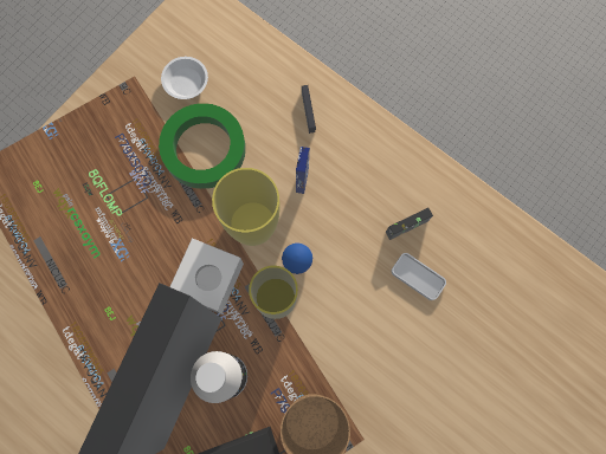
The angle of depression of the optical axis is 77°.
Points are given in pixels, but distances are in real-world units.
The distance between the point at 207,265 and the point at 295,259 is 11 cm.
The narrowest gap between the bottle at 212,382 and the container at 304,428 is 6 cm.
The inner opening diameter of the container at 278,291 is 5 cm.
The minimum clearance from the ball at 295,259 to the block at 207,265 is 5 cm.
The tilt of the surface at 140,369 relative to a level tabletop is 0°.
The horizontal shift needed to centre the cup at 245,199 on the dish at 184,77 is 23 cm.
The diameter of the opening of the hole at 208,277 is 3 cm.
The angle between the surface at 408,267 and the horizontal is 1°.
